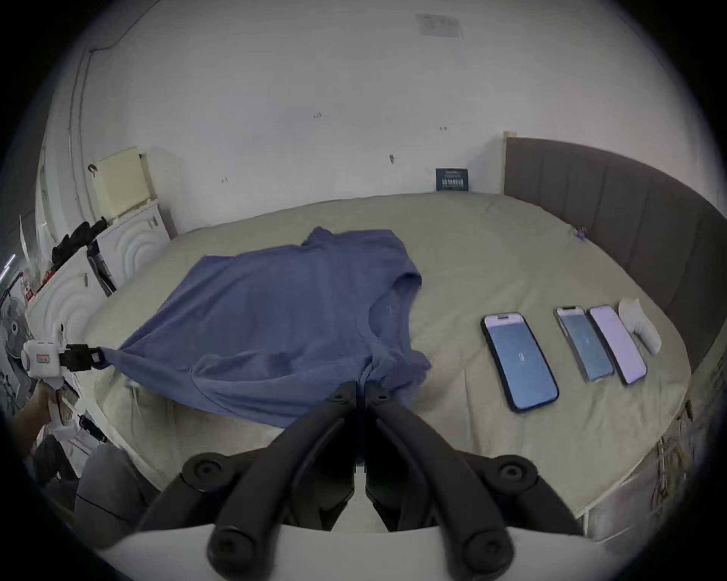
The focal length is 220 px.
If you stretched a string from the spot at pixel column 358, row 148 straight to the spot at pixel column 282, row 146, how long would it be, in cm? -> About 41.1 centimetres.
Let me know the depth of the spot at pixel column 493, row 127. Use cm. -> About 70.9 centimetres.
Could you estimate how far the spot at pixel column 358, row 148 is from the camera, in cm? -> About 91.2 centimetres.
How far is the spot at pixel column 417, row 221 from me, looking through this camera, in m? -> About 0.632 metres.
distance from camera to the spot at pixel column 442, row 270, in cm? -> About 39.8 centimetres.
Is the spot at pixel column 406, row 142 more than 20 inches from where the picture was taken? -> Yes.
